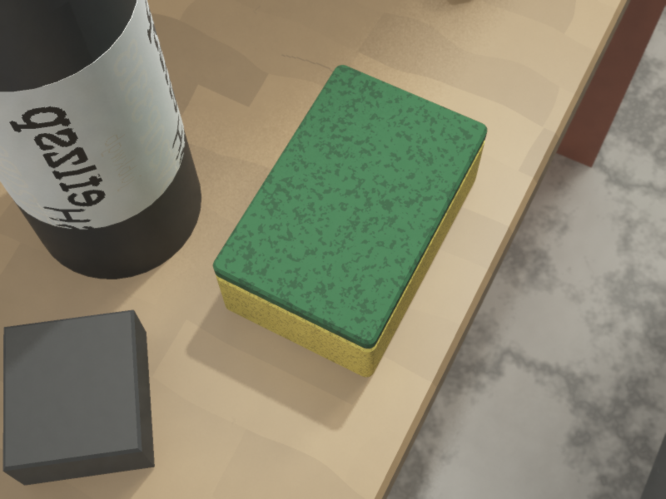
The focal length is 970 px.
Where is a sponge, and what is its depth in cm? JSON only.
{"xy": [350, 219], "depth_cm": 30.7}
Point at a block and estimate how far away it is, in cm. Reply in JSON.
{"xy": [77, 398], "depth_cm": 29.6}
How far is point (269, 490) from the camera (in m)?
0.307
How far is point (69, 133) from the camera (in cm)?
25.4
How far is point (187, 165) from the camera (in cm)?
32.1
